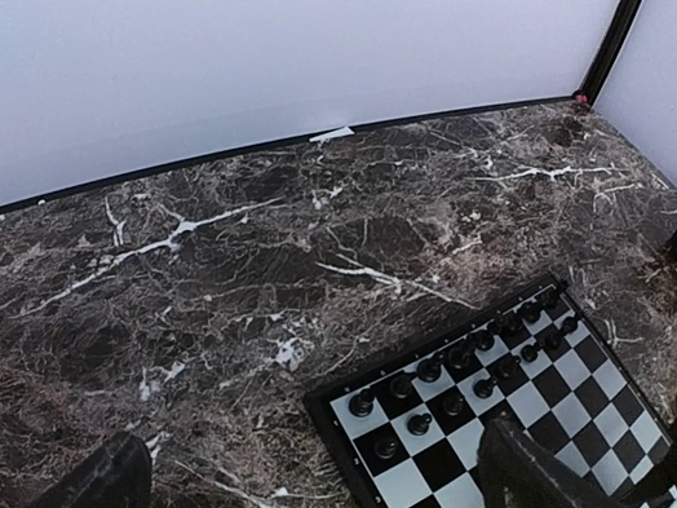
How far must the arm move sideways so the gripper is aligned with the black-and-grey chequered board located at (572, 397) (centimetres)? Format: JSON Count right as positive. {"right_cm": 22.5}
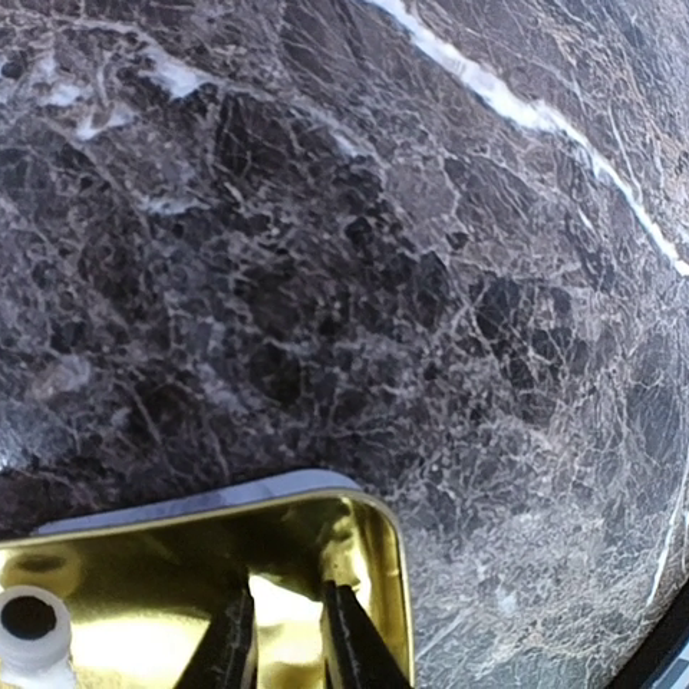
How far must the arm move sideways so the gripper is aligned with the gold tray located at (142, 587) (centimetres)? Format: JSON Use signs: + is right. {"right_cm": -2.8}
